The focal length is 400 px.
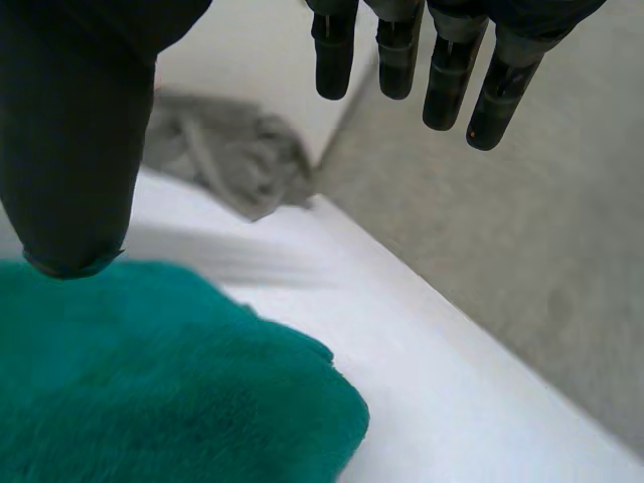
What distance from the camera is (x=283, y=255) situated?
513mm

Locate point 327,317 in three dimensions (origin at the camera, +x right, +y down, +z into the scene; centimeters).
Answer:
(1.0, 8.4, 42.2)

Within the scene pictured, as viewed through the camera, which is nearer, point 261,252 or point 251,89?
point 261,252

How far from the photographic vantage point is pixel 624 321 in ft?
1.782

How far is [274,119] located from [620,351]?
0.641 metres

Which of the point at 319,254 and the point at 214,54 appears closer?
the point at 319,254

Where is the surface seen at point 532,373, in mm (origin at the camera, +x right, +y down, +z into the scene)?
(327, 207, 600)

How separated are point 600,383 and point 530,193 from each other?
0.975 feet

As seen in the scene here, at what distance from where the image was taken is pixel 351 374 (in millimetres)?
351

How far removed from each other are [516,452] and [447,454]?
0.103m

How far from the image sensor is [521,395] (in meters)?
0.498

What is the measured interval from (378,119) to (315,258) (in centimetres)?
45.4

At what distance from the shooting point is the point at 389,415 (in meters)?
0.327

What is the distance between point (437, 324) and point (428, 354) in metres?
0.118

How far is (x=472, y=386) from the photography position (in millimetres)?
447

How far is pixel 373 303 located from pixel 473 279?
264 millimetres

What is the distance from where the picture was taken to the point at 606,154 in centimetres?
58.0

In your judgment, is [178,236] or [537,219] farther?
[537,219]

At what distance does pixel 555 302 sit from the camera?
603 millimetres

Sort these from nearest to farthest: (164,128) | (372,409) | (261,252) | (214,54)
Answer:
(372,409), (261,252), (164,128), (214,54)

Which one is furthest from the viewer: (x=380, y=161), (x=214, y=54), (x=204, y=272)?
(x=380, y=161)

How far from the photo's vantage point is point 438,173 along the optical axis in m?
0.764

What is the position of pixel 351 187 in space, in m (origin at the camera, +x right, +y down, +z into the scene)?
(0.076, -0.116, 0.909)
